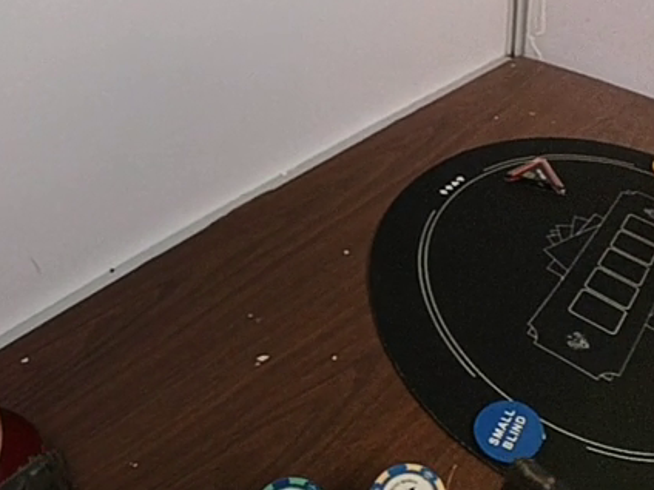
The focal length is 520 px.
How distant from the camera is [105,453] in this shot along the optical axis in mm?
327

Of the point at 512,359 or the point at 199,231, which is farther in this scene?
the point at 199,231

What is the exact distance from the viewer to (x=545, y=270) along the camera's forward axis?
0.44m

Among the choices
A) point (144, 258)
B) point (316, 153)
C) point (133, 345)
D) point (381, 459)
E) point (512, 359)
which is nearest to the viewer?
point (381, 459)

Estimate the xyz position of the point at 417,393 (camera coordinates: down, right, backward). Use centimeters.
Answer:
(10.5, 6.5, -35.7)

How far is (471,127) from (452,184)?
0.484 ft

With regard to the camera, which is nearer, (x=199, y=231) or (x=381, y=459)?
(x=381, y=459)

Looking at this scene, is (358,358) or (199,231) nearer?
(358,358)

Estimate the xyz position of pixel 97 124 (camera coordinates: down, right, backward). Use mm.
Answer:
(-108, -203, -423)

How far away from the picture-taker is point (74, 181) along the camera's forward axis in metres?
0.43

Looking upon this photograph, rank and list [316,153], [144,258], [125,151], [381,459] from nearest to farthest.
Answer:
[381,459] → [125,151] → [144,258] → [316,153]

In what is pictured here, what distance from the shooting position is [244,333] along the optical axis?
0.41 metres

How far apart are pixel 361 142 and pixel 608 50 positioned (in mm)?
523

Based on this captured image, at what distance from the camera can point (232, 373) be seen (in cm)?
38.2

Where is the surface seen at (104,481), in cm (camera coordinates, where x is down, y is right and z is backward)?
(16.5, -15.0, -31.0)

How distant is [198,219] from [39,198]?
0.18m

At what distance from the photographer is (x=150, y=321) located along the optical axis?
0.43 metres

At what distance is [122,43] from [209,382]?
29.7 cm

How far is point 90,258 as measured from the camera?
1.560 ft

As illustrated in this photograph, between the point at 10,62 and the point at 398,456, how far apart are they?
0.41m

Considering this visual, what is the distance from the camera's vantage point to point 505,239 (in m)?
0.48

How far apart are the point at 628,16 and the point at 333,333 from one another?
0.75 m

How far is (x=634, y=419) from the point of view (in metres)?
0.32
